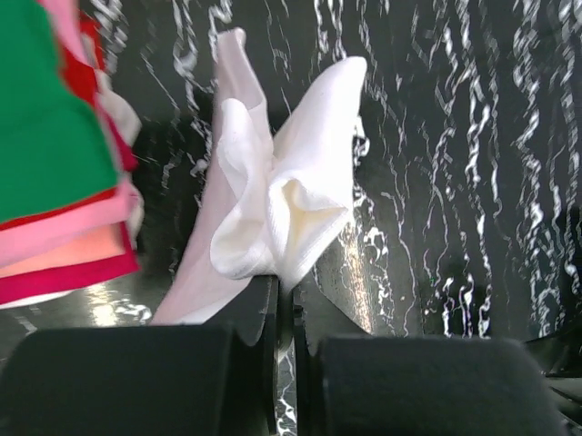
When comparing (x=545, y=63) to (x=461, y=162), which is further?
(x=545, y=63)

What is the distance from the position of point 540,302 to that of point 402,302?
29.4 cm

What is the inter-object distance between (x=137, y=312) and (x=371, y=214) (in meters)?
0.289

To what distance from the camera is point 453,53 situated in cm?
47.9

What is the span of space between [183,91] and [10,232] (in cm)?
20.0

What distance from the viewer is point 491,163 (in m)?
0.522

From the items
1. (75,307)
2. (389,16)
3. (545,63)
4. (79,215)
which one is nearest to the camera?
(79,215)

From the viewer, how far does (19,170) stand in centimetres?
18.8

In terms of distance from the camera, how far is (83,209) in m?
0.238

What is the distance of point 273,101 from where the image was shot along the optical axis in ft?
1.273

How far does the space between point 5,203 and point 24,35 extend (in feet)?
0.290

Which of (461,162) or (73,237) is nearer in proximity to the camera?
(73,237)

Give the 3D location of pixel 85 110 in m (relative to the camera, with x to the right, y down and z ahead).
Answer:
(-0.117, -0.063, 0.199)

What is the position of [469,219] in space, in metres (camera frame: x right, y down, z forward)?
(0.258, -0.003, 0.513)

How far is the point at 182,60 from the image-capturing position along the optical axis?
35.0cm

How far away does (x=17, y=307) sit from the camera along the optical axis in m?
0.313

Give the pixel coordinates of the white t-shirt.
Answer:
(291, 199)

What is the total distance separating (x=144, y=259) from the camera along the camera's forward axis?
35.0 centimetres
